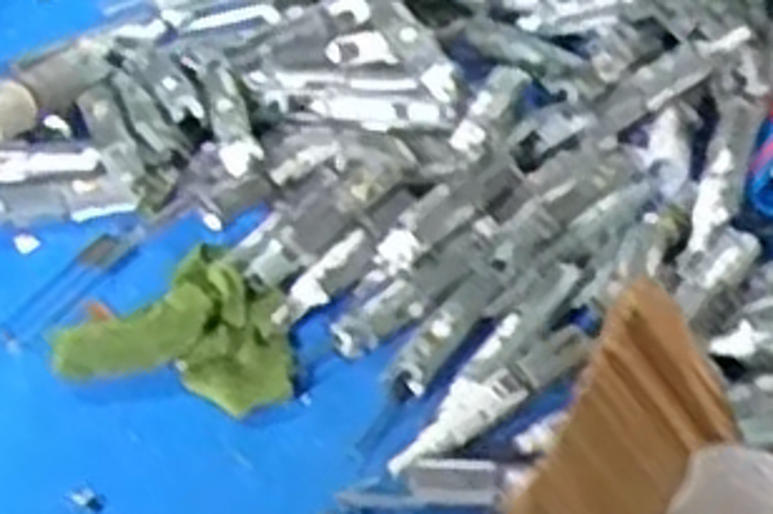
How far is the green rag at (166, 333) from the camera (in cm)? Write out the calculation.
Endpoints: (51, 341), (296, 394)
Real size ≈ 11.0 cm
Apparent size = √((296 − 51)² + (394 − 341)²) = 251 px
Focal length ≈ 1540 px
Depth = focal length × real size ÷ apparent size = 1540 × 11.0 ÷ 251 = 67.5 cm
